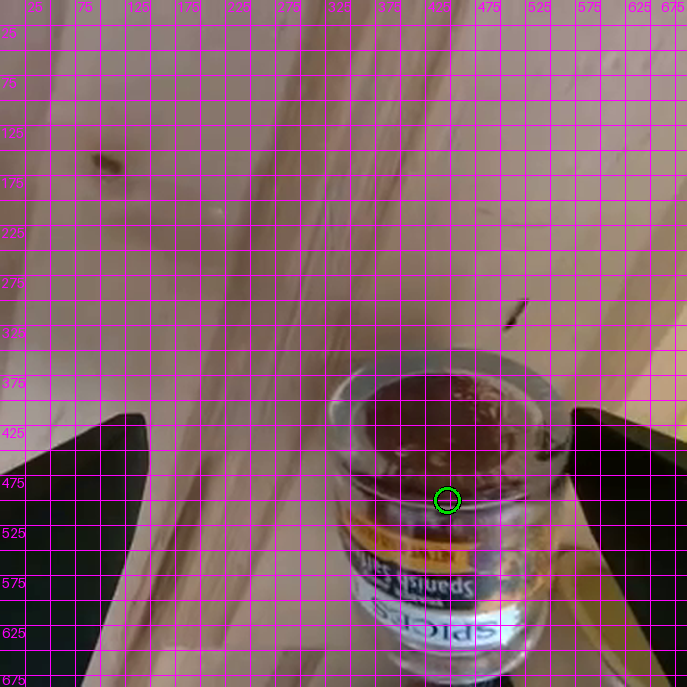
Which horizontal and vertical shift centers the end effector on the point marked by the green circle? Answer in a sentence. To center the point marked by the green circle on the tool axis, the gripper moves 10 mm to the right and 2 mm down.
